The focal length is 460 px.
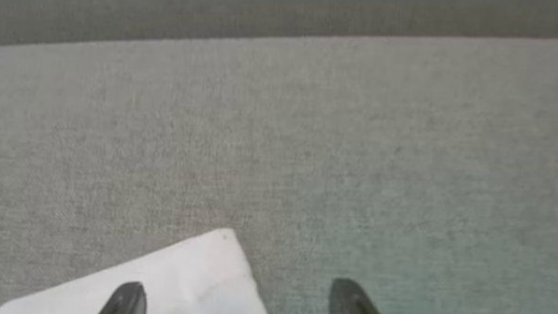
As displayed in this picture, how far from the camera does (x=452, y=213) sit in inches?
5.36

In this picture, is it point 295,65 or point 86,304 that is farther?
point 295,65

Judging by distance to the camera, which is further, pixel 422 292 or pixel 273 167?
pixel 273 167

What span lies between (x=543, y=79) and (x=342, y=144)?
3.05 inches

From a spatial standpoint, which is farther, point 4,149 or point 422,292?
point 4,149

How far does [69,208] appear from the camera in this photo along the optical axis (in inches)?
5.09

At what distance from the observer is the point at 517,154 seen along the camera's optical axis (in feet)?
0.497

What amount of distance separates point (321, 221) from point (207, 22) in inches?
7.18

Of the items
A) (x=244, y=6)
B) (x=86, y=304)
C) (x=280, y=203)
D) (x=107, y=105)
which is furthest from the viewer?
(x=244, y=6)

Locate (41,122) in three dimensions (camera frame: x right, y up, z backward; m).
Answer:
(-0.078, 0.012, -0.149)

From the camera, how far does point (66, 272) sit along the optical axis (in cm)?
11.7

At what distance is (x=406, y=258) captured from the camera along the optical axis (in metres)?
0.127

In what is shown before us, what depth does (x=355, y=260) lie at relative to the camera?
12.5 cm

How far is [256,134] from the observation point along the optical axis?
0.150 m

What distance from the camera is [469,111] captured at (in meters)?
0.162

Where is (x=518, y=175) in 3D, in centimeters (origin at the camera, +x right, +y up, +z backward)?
(7.1, -0.6, -14.6)

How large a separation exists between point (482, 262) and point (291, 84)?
0.083m

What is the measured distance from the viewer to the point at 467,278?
0.125 meters

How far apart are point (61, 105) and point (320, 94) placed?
0.087 meters

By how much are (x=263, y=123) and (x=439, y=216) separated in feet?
0.198

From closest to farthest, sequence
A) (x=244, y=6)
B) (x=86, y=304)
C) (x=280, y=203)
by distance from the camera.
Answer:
(x=86, y=304), (x=280, y=203), (x=244, y=6)

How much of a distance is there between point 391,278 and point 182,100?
0.087 metres

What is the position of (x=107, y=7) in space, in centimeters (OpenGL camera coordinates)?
(-9.7, 8.3, -27.4)
